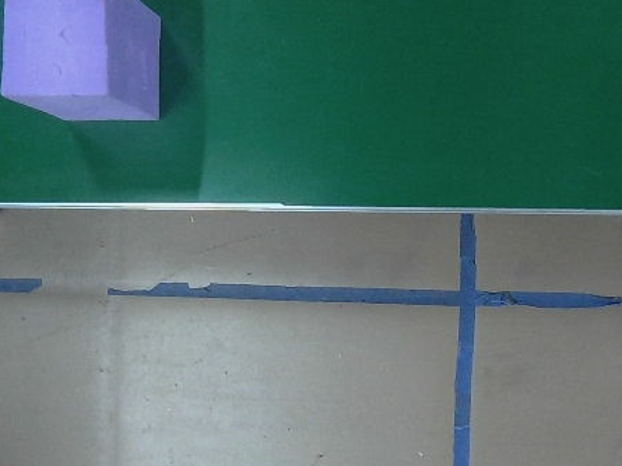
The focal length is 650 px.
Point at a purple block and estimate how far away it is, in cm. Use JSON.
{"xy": [77, 65], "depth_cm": 30.8}
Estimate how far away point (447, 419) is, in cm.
43.0
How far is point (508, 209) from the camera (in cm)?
34.5
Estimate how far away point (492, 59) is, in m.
0.345
